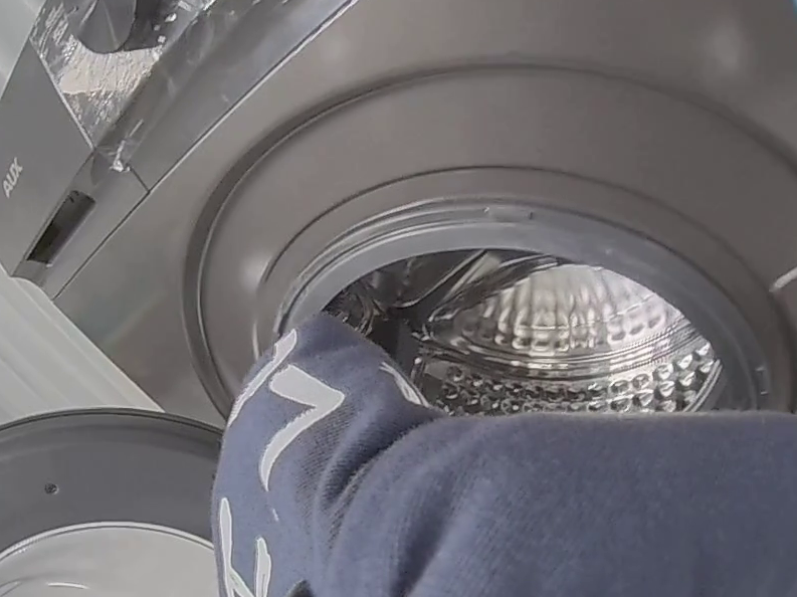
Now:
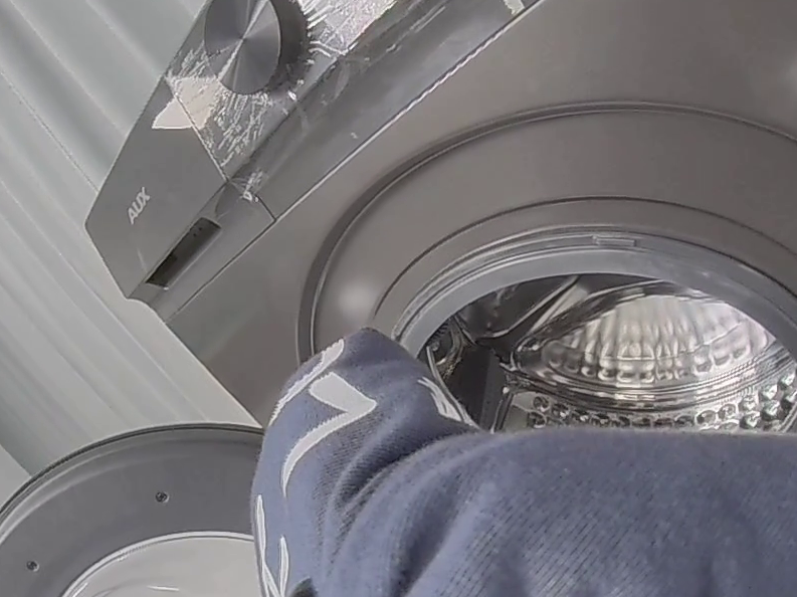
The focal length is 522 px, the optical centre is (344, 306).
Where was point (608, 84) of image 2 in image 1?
[499, 40]
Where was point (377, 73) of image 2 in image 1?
[245, 28]
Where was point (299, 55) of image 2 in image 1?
[159, 10]
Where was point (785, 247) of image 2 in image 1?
[696, 223]
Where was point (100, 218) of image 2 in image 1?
out of view
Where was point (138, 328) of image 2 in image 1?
[42, 307]
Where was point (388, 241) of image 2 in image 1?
[270, 214]
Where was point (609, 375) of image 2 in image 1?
[523, 344]
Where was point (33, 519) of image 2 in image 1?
out of view
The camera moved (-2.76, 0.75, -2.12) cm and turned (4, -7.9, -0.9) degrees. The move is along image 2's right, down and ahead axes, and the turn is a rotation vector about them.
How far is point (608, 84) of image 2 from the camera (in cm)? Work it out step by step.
Match in image 1: (499, 40)
Lens distortion: too large to triangulate
Estimated depth ≈ 19.9 cm
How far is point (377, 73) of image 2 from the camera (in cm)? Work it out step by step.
Match in image 1: (245, 28)
Lens distortion: too large to triangulate
Estimated depth ≈ 24.2 cm
